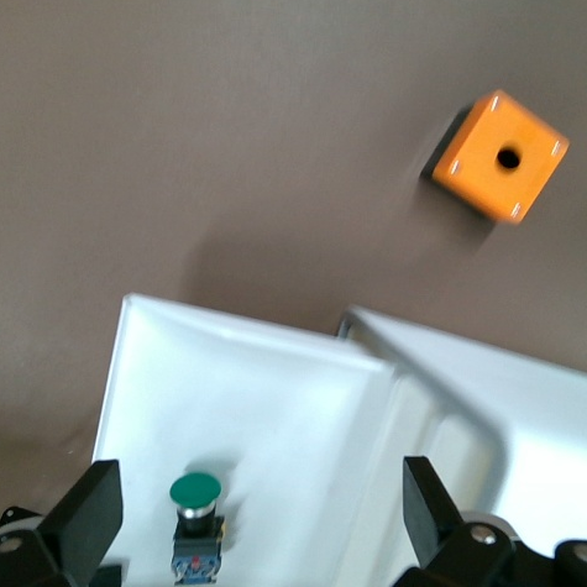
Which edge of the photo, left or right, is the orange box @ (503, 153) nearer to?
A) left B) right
B) right
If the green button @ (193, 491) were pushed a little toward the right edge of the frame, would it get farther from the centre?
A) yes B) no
B) no
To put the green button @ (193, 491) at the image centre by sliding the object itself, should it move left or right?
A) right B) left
A) right
